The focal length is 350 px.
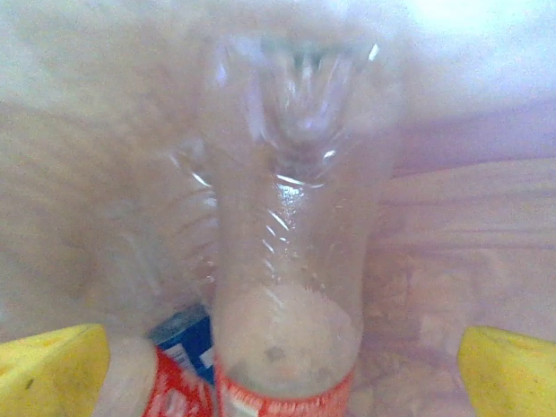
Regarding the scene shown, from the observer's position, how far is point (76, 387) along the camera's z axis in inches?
2.90

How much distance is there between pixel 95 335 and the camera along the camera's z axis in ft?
0.264

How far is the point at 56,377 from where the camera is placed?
6.7 centimetres

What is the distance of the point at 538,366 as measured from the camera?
62 mm

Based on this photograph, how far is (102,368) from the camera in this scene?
0.083 metres

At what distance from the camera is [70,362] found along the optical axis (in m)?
0.071

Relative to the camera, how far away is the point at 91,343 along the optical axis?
0.258 ft
